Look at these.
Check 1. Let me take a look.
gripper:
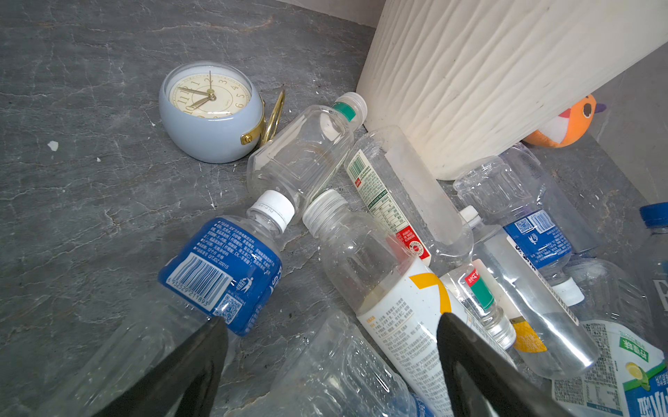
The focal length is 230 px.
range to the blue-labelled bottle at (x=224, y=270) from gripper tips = 7.3 centimeters
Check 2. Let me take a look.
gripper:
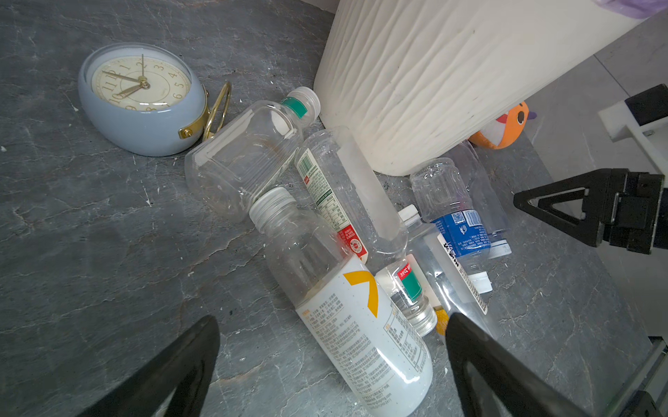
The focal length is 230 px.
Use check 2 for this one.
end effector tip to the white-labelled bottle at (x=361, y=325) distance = 8.3 centimeters
